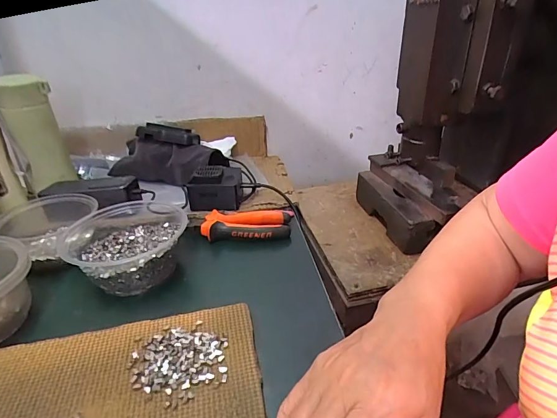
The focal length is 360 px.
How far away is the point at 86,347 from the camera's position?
0.35 metres

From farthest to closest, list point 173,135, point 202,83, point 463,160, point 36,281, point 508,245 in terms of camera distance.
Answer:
1. point 202,83
2. point 173,135
3. point 463,160
4. point 36,281
5. point 508,245

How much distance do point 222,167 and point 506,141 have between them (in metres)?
0.41

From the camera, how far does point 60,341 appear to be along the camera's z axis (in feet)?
1.19

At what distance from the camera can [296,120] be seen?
0.76m

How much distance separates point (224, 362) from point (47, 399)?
14.0cm

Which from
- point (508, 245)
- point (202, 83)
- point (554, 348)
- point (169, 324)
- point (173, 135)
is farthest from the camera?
point (202, 83)

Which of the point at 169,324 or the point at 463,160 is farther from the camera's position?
the point at 463,160

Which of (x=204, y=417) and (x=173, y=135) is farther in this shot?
(x=173, y=135)

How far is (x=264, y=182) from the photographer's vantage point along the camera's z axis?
65.9 cm

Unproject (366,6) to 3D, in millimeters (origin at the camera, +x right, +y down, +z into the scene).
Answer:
(167, -383, 679)

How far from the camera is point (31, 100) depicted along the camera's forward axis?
1.777 feet

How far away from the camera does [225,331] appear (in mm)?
355

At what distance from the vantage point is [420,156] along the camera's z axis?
491mm

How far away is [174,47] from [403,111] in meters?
0.40

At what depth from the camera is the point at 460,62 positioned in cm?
39.2

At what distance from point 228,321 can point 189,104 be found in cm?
50.3

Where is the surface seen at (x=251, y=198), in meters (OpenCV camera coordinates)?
(-0.042, -0.017, 0.599)

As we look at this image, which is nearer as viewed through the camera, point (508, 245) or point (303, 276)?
point (508, 245)

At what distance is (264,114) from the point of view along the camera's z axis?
742 mm

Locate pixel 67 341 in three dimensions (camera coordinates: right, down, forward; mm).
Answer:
(-199, 126, 361)

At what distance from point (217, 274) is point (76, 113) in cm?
43.8

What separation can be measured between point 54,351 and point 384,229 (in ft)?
1.43
